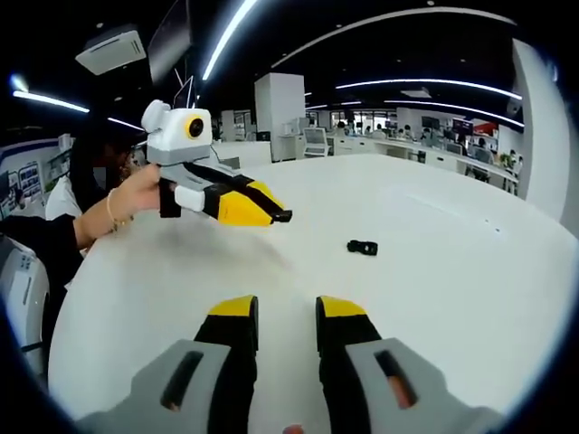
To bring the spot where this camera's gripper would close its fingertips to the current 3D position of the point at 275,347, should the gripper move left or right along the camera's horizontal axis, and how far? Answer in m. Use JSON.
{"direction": "left", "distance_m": 0.021}

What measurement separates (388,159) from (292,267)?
0.915 meters

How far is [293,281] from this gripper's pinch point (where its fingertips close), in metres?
0.043

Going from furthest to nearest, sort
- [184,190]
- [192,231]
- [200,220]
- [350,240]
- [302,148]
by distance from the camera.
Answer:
[302,148]
[200,220]
[192,231]
[350,240]
[184,190]

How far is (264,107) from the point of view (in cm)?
450.2

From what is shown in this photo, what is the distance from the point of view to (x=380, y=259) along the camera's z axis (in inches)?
7.49

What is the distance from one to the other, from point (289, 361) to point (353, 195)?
13.43 inches

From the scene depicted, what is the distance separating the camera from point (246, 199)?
17.2cm

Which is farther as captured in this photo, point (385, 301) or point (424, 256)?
point (424, 256)

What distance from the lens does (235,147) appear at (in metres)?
2.002

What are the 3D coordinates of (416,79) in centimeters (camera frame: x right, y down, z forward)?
(308.7, -330.8, 291.2)

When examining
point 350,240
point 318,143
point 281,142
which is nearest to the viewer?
point 350,240

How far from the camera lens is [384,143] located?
2.378 meters

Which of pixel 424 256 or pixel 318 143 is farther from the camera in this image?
pixel 318 143

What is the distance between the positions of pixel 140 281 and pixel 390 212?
378mm

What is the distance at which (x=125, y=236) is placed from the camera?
24.2 cm

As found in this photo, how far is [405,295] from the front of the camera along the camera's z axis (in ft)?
0.453

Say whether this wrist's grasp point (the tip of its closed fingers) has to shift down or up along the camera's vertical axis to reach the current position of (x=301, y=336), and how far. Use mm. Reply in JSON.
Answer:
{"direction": "down", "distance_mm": 30}

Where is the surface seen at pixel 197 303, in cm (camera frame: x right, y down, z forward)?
(-8.0, 7.7, 14.0)

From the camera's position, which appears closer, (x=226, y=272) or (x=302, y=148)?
(x=226, y=272)

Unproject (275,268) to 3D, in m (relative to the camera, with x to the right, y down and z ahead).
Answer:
(-0.014, 0.054, 0.186)

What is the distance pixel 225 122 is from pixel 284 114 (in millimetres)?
1833

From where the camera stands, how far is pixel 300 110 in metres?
4.596

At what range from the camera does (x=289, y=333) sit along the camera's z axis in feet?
0.389

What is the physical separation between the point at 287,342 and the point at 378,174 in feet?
1.896

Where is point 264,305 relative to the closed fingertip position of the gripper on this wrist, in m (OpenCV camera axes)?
(-0.031, 0.018, 0.016)
